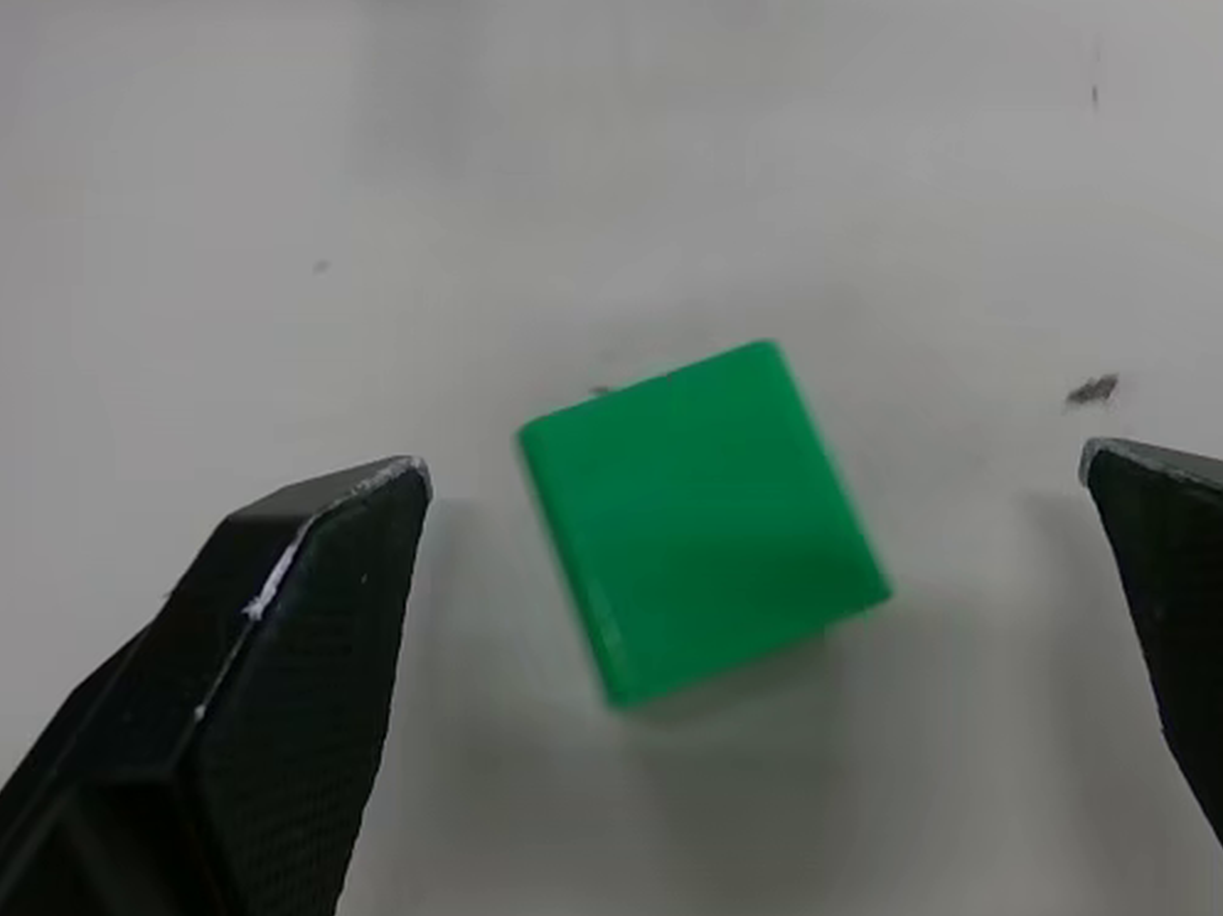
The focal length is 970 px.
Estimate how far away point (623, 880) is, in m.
0.094
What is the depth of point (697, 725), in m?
0.099
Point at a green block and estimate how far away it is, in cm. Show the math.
Location: (702, 525)
Opposite edges: (653, 379), (754, 659)
Span in the image = sqrt((754 - 653)**2 + (659 - 379)**2) = 298 px
Real span ~ 3.0 cm
Depth = focal length * real span / span in the image = 970 * 3.0 / 298 = 9.8 cm
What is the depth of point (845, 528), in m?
0.095
